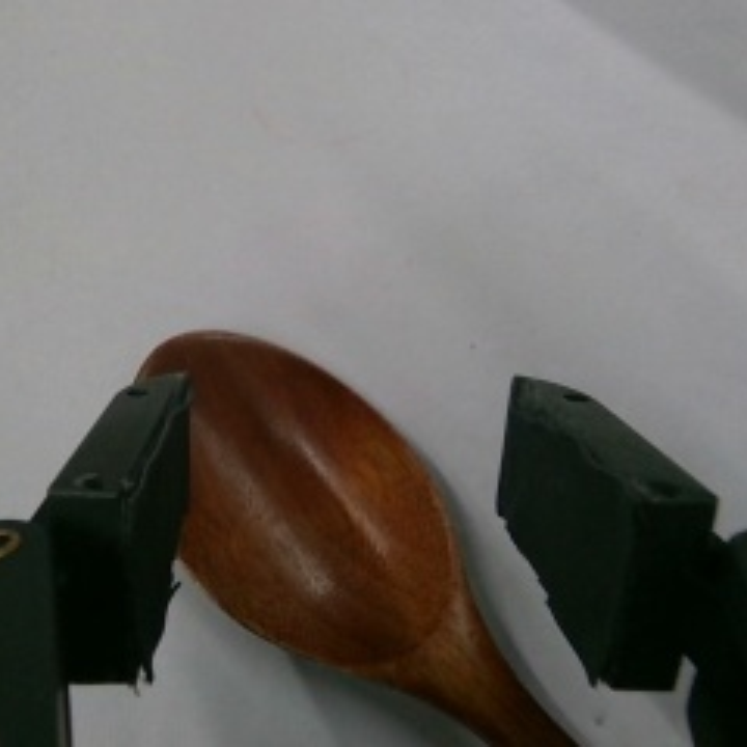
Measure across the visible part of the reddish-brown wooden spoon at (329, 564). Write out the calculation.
True size ≈ 3.5 cm
Endpoints: (231, 618), (445, 503)
Size in pixels = √((445 − 231)² + (618 − 503)²) = 243 px
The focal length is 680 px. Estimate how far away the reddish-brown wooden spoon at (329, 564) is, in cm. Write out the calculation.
Distance = focal length × true size / size in pixels = 680 × 3.5 / 243 = 9.8 cm
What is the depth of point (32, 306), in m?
0.15
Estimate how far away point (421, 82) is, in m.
0.16
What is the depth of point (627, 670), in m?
0.07
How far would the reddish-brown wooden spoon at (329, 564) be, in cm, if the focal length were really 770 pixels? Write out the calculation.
Distance = focal length × true size / size in pixels = 770 × 3.5 / 243 = 11.1 cm
